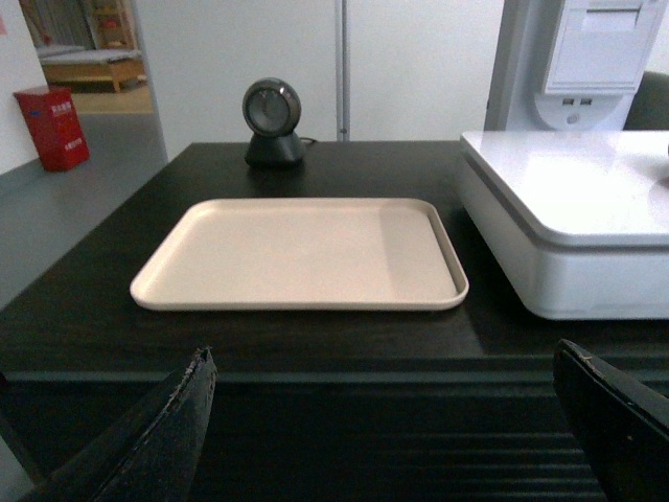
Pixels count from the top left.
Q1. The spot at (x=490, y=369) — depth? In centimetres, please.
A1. Approximately 31.6 centimetres.

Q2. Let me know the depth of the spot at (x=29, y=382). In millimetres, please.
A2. Approximately 328 millimetres.

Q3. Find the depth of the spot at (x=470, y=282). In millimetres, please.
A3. Approximately 394 millimetres.

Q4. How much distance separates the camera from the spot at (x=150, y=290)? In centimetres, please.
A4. Approximately 39.1 centimetres.

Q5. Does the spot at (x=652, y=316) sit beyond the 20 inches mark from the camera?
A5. No.

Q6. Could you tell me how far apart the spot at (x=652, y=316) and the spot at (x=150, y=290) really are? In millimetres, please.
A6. Approximately 422 millimetres.

